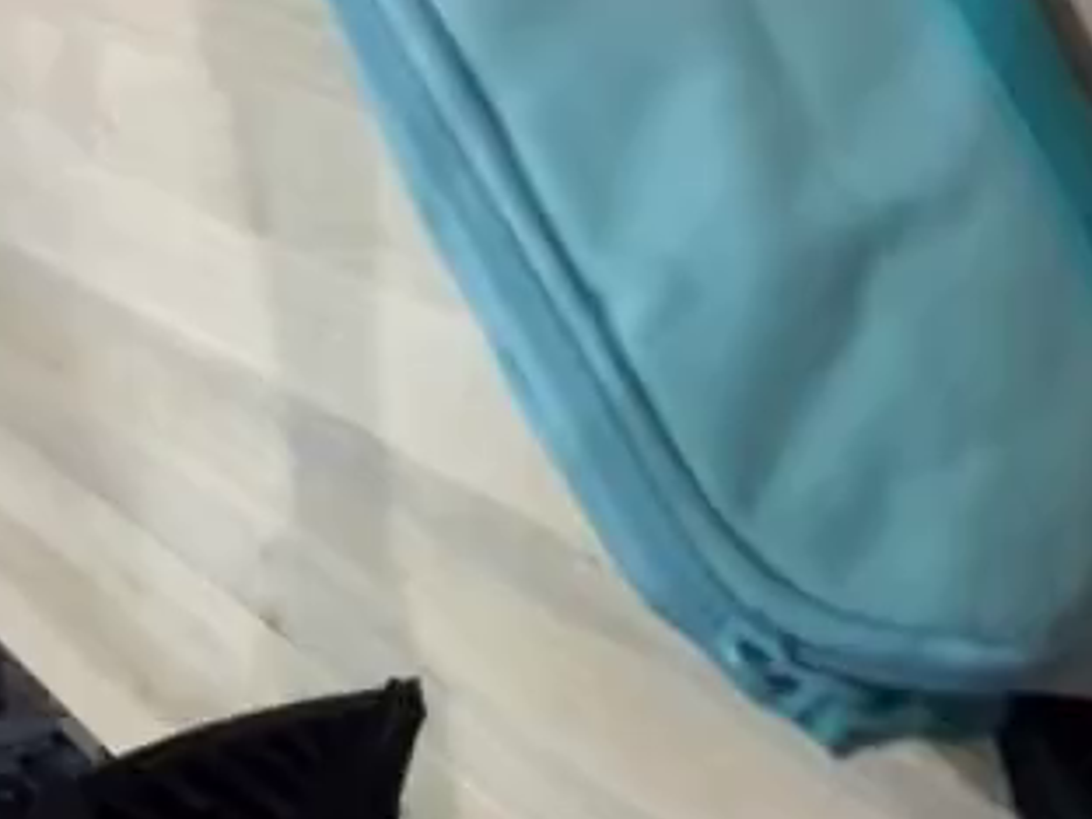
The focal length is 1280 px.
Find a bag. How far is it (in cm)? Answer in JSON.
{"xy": [869, 344], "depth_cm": 18.0}
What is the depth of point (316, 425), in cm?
40.4
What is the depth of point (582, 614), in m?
0.34
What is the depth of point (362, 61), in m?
0.19
